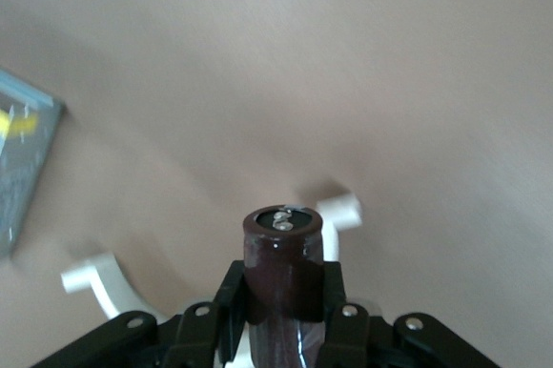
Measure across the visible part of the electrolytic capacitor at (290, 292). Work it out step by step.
Physical size ≈ 2.7 cm
Edge pixels: (250, 293), (324, 292)
Apparent size = √((324 − 250)² + (293 − 292)²) = 74 px
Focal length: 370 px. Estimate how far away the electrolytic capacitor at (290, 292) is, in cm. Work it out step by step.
Distance from the camera = focal length × physical size / apparent size = 370 × 2.7 / 74 = 13.5 cm
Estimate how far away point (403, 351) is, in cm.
10.5
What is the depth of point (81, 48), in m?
0.228
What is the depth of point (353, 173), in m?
0.233
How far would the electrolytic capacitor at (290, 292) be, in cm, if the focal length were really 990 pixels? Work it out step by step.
Distance from the camera = focal length × physical size / apparent size = 990 × 2.7 / 74 = 36.1 cm
